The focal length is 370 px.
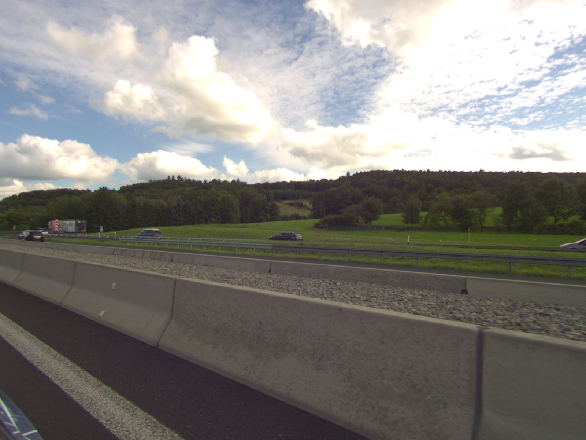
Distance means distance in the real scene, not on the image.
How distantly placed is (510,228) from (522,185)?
820 centimetres

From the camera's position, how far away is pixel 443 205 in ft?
237

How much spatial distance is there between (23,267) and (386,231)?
7334cm

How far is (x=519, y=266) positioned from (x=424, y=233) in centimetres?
5319

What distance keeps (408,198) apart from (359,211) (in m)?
10.6

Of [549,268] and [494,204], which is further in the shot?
[494,204]

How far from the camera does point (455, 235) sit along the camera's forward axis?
64.5 meters

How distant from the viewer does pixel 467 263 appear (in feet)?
64.2

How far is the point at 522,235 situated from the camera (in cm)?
6173

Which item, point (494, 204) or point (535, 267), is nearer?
point (535, 267)

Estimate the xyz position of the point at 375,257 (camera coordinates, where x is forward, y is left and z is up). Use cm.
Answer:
(2309, -523, -233)

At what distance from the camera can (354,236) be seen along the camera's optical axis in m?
67.2

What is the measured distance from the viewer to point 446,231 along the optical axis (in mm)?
71069

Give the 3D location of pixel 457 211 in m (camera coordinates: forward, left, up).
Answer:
(71.72, -32.18, 1.57)

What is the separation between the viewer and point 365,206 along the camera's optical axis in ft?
253

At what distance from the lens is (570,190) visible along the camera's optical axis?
2798 inches

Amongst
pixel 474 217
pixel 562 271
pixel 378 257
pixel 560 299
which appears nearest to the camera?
pixel 560 299

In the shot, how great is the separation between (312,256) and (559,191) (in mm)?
66228

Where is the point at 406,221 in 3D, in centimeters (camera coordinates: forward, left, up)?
(7647, -2369, -34)

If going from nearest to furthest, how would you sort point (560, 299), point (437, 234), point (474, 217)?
point (560, 299), point (437, 234), point (474, 217)

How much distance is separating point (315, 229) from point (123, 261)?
67.8 metres

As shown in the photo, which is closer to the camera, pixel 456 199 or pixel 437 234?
pixel 437 234

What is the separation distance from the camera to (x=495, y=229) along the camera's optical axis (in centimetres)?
7506
